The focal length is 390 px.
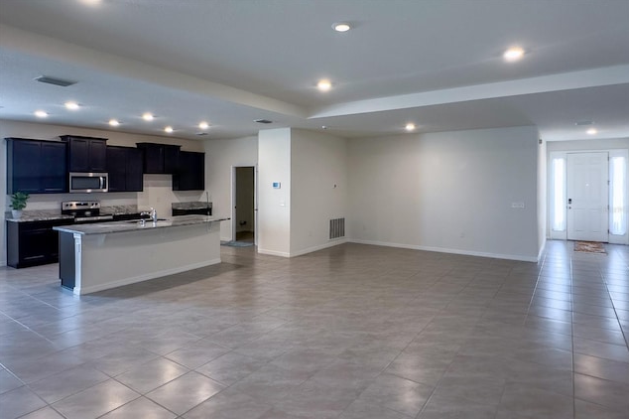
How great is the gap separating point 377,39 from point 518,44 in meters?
1.38

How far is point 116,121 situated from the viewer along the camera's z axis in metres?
7.27

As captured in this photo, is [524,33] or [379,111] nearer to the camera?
[524,33]

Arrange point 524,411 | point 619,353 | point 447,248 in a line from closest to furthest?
point 524,411 < point 619,353 < point 447,248

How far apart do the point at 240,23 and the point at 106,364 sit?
120 inches

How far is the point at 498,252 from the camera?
7.89m

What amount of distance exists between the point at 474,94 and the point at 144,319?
16.4 feet

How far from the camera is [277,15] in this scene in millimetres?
3099

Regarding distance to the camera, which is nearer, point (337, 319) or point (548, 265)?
point (337, 319)

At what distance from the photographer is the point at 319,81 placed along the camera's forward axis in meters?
5.03

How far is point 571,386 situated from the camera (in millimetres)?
2843

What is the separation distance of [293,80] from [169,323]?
3.27 m

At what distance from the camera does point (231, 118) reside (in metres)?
6.80

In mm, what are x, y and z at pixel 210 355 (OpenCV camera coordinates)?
(-897, 1266, 3348)

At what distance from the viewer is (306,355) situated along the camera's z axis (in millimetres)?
3356

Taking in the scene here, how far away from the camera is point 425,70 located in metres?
4.56

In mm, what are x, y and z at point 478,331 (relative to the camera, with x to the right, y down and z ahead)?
(1673, 1238, 3935)

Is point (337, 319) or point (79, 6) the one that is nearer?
point (79, 6)

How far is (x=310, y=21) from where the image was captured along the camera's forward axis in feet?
10.5

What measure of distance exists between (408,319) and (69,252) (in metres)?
4.65

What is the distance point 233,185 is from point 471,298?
6580 mm

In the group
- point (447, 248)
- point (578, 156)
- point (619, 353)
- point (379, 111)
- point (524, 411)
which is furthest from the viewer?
point (578, 156)

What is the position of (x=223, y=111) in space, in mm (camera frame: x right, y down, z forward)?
(-1439, -1549, 6133)
